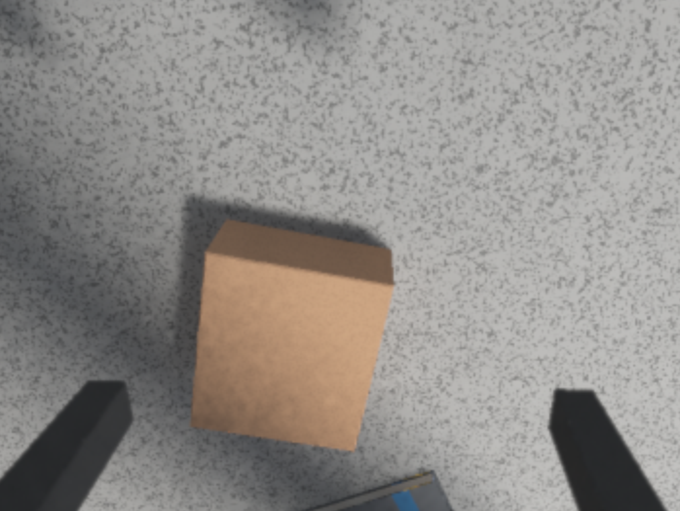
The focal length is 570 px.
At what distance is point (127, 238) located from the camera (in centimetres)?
28.4

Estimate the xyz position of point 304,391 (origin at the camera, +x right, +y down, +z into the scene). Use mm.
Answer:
(-16, 63, 268)

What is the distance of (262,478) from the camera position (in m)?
0.345

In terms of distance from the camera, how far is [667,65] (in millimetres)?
236

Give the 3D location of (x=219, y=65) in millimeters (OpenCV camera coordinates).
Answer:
(-51, -81, 248)

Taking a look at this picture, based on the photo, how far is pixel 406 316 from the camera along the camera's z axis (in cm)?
29.4

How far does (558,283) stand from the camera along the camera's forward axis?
0.923ft

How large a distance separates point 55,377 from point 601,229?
0.964 ft

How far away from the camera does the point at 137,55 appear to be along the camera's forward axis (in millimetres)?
248

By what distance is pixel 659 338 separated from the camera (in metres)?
0.291

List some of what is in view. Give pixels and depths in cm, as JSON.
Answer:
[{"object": "box", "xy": [289, 334], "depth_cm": 25.5}]

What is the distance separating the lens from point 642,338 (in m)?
0.292
